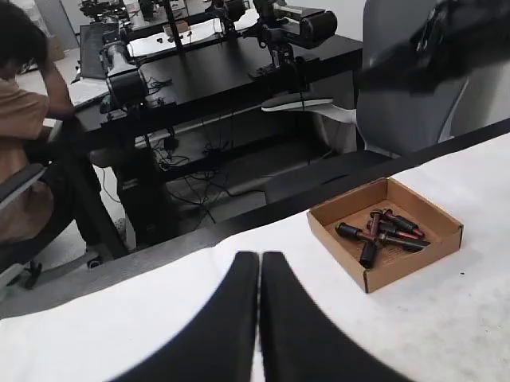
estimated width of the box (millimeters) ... 159
